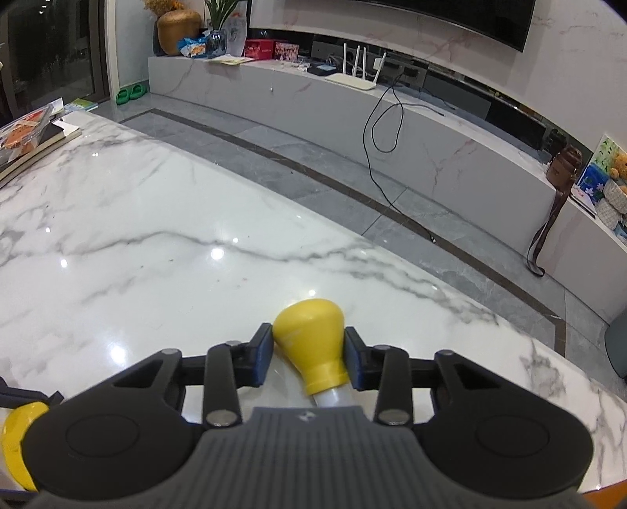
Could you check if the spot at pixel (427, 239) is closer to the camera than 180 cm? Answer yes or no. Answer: yes
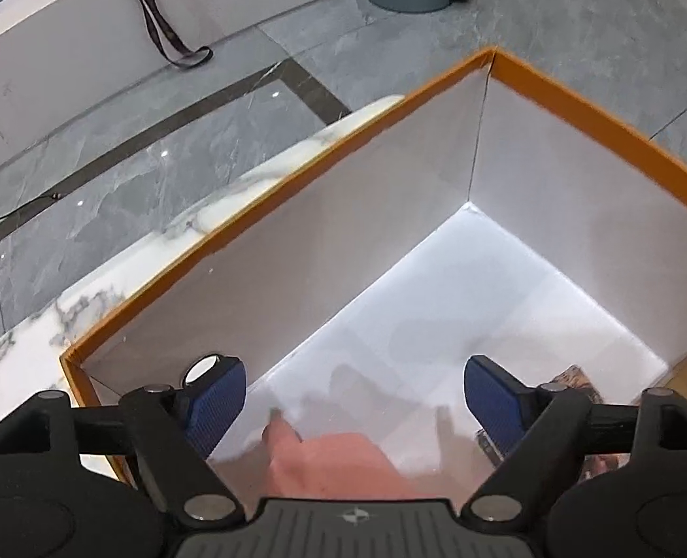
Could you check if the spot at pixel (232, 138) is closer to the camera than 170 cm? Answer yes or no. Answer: yes
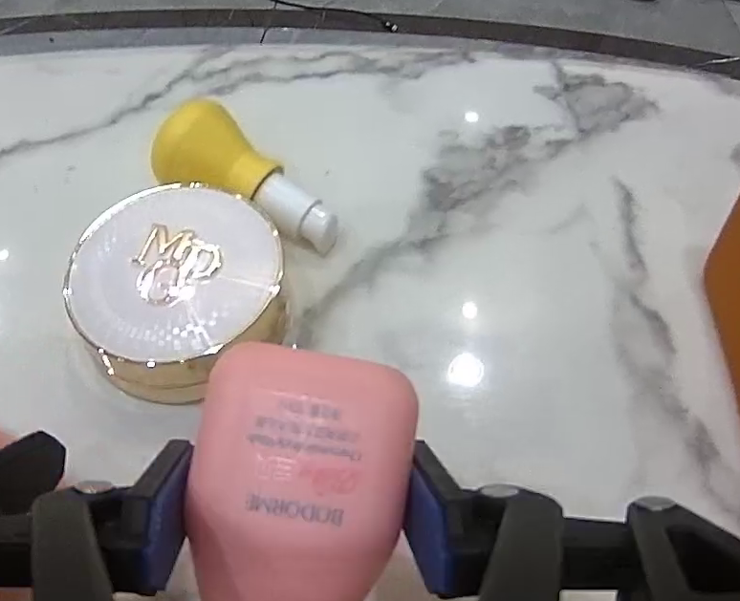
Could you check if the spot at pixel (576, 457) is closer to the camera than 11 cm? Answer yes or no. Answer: no
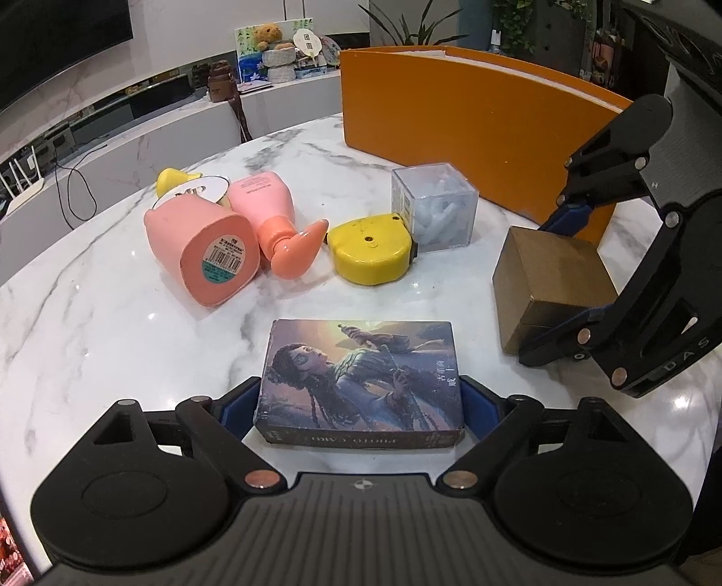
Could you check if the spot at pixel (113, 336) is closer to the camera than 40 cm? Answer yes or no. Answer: yes
